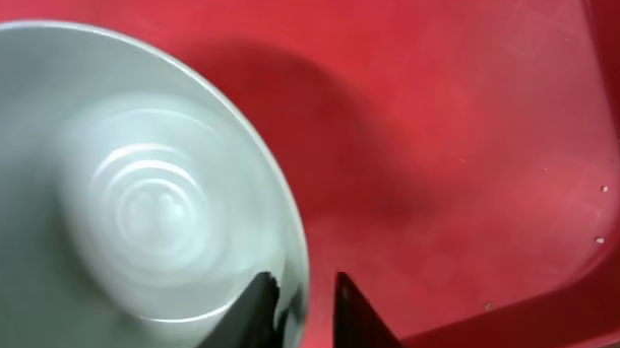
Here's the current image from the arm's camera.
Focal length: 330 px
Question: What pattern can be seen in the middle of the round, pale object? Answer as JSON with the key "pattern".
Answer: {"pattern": "concentric rings"}

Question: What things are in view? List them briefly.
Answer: a pale bowl, a red tray, black gripper tips

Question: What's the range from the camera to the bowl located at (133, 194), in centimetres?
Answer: 11.7 cm

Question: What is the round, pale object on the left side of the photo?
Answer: a bowl

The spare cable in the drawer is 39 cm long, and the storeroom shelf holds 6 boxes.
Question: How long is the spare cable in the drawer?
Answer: 39 cm

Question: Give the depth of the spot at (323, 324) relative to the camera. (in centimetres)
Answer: 13.4 cm

